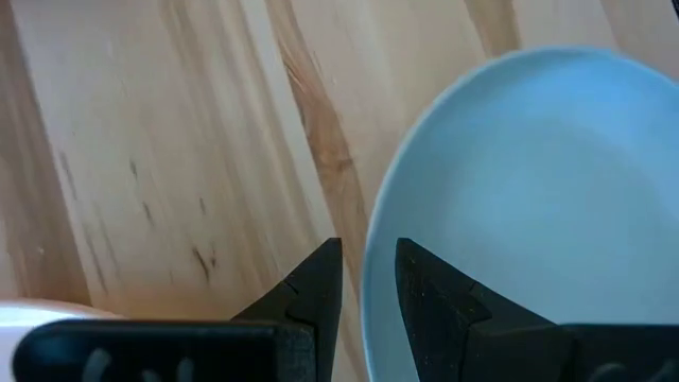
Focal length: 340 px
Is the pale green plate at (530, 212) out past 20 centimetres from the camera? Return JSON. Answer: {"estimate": false}
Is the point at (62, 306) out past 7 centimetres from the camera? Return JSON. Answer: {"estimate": true}
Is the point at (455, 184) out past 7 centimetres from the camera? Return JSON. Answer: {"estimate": true}
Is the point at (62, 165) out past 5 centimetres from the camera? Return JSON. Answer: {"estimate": true}
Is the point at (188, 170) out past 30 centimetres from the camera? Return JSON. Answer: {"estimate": false}
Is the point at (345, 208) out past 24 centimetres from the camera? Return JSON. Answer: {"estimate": false}
